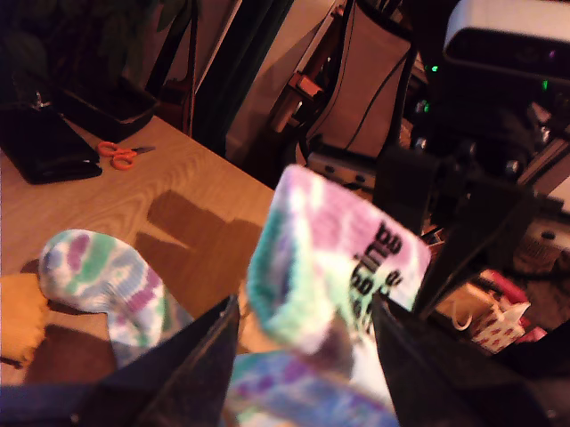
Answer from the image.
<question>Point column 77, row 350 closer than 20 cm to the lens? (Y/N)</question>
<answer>N</answer>
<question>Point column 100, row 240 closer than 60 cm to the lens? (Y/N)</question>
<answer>Y</answer>
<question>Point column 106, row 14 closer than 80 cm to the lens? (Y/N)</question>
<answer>Y</answer>
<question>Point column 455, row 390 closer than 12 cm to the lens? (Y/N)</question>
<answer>Y</answer>
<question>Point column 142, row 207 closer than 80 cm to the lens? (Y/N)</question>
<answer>Y</answer>
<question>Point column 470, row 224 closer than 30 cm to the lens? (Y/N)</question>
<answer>Y</answer>
